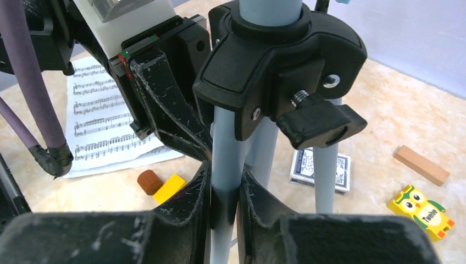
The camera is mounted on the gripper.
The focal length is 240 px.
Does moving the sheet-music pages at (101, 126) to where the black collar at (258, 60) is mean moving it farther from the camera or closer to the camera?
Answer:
closer
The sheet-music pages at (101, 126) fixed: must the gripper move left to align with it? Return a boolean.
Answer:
true
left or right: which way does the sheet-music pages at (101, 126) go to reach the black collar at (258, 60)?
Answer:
right
